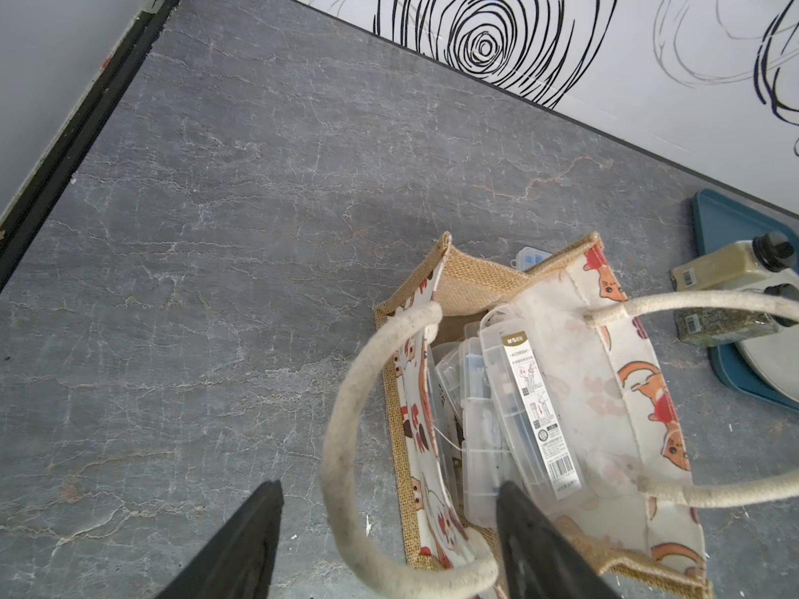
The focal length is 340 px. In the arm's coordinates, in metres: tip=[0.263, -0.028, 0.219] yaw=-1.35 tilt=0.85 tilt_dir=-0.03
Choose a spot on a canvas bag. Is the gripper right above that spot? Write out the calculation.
Canvas bag: at (637, 535)
Going straight down, the gripper lands at: (322, 451)
Offset right in the image: about 0.195 m
Offset up in the image: about -0.046 m
Image right, in the arm's axes = (cos(yaw), sin(yaw)) = (cos(-1.35), sin(-1.35)) = (0.219, -0.976)
Image up, in the arm's axes = (-sin(yaw), cos(yaw)) = (0.976, 0.219)
Move = offset right * image right + offset up * image up = 0.195 * (0.219, -0.976) + (-0.046) * (0.976, 0.219) = (-0.002, -0.200) m
Target = tip + move = (0.263, -0.028) + (-0.002, -0.200) = (0.261, -0.228) m
Distance to move = sqrt((-0.002)^2 + (-0.200)^2) = 0.200 m
Lined up (within 0.02 m)? 0.200 >= 0.02, so no
